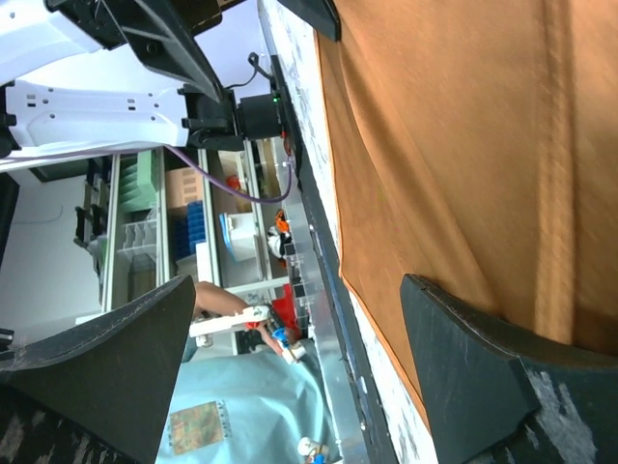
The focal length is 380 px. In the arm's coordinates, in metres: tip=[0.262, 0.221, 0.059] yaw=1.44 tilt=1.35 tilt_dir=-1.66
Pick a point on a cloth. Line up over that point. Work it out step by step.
Cloth: at (473, 110)
Spot straight below the gripper: (419, 258)
Error right in the picture: about -0.001 m
Error up in the picture: about 0.070 m
Picture right, in the arm's axes = (cos(yaw), sin(yaw)) = (cos(1.44), sin(1.44)) = (0.130, 0.991)
Picture up, in the arm's axes = (-sin(yaw), cos(yaw)) = (-0.991, 0.130)
Move = error right * picture right + error up * picture up = -0.001 * (0.130, 0.991) + 0.070 * (-0.991, 0.130) = (-0.070, 0.008) m
Goal = tip + move = (0.262, 0.221) + (-0.070, 0.008) = (0.192, 0.229) m
Length of the move = sqrt((-0.070)^2 + 0.008^2) = 0.070 m
Already lined up (within 0.02 m)? 0.070 >= 0.02, so no
